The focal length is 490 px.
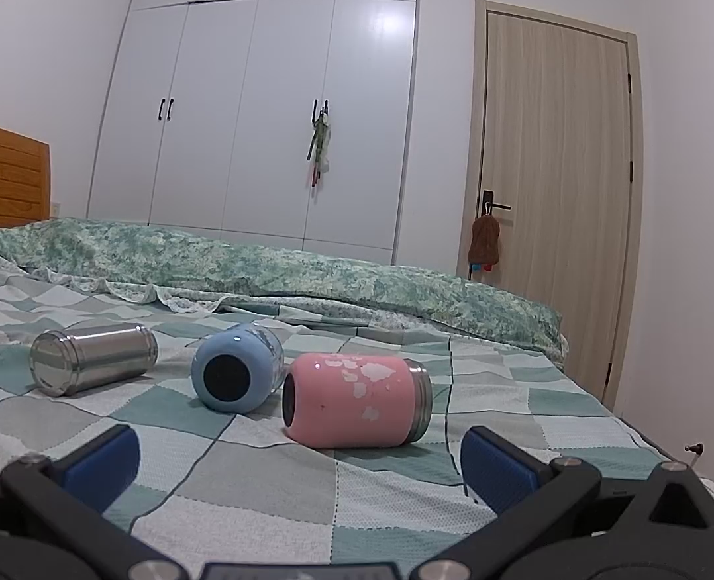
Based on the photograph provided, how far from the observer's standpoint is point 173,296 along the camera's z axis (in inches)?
43.22

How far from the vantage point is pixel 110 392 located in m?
0.43

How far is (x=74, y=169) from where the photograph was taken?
2283mm

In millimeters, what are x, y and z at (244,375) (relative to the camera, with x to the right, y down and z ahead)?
(-103, 78, 441)

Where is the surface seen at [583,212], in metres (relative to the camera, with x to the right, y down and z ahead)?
(1.112, -0.381, 2.211)

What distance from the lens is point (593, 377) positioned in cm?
221.1

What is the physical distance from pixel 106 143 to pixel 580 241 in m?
2.57

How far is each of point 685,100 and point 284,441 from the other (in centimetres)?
231.7

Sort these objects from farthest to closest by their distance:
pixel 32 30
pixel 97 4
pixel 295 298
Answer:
pixel 97 4 → pixel 32 30 → pixel 295 298

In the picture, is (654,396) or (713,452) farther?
(654,396)

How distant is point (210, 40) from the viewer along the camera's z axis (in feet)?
7.76

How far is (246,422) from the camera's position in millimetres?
416

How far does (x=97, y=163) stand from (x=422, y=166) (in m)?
1.79

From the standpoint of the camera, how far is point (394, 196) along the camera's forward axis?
2295 millimetres

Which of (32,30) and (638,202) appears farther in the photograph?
(638,202)

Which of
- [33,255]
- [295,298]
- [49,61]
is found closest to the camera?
[295,298]

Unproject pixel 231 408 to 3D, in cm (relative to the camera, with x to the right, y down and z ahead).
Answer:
(-11.6, 11.0, 43.9)

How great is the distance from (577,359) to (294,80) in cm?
196.3

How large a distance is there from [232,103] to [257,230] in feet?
2.27

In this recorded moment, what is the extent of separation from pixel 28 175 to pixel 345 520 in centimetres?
229.0

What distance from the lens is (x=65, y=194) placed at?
2.25 meters

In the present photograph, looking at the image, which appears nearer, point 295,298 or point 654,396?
point 295,298

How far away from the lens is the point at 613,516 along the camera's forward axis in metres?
0.08
